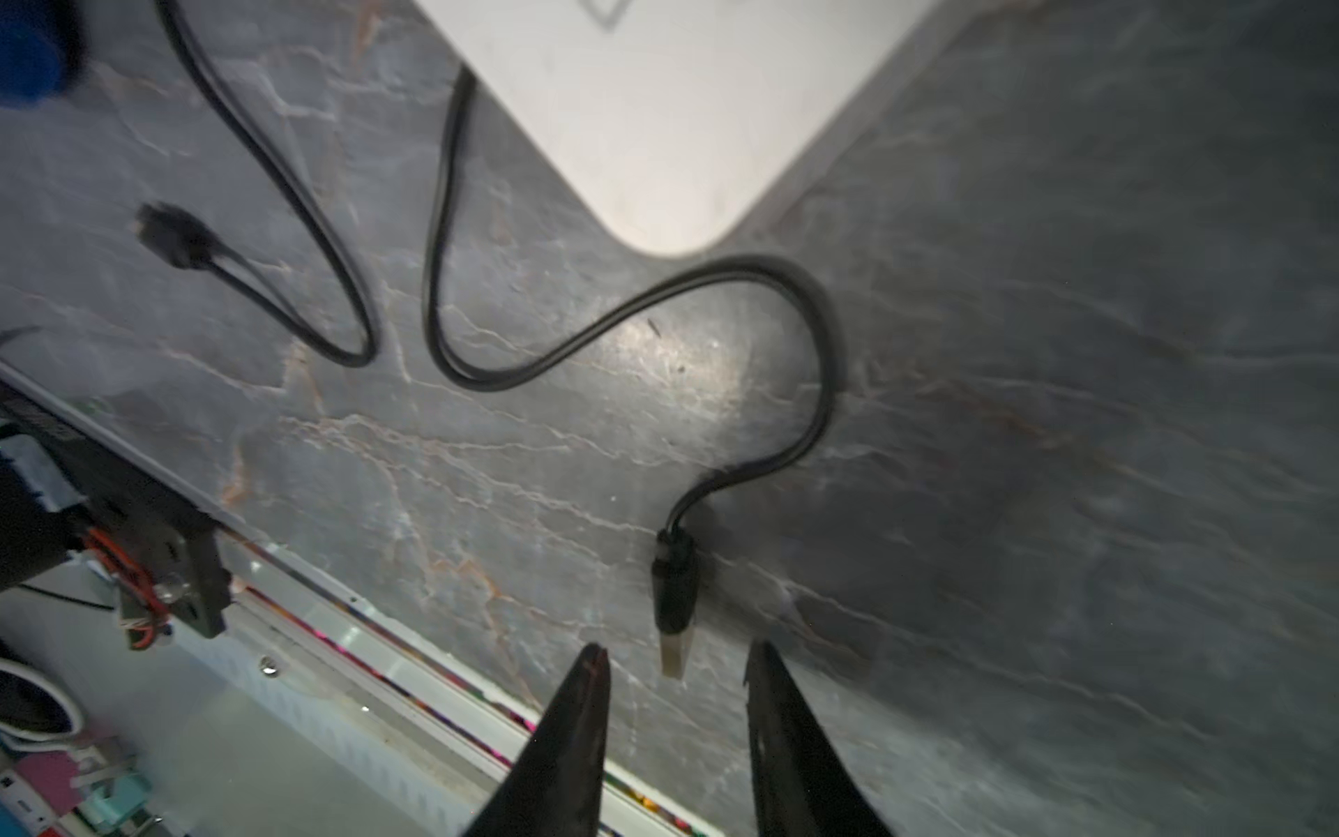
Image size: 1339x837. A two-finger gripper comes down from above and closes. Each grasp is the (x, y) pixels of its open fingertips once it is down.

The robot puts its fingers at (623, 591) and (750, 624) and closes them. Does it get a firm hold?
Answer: Yes

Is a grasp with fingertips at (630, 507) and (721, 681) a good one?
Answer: No

